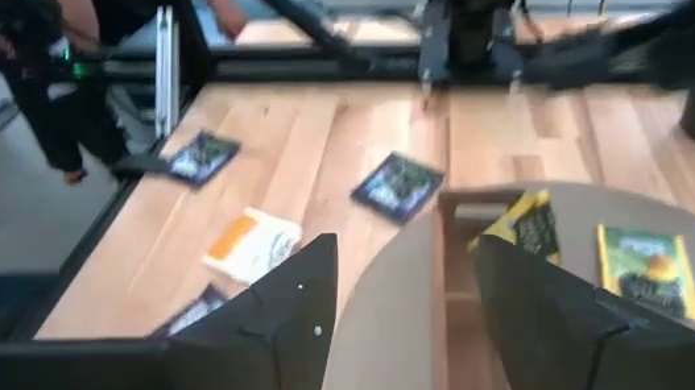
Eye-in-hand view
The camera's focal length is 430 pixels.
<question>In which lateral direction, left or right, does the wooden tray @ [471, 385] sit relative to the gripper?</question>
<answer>Right.</answer>
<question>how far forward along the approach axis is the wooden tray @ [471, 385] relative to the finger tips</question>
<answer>~12.5 centimeters.</answer>
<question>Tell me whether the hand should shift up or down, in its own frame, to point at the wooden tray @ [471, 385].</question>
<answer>Down.</answer>
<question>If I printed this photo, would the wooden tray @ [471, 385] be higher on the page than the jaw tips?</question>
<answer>No.</answer>
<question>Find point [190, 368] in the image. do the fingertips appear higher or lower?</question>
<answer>Higher.</answer>
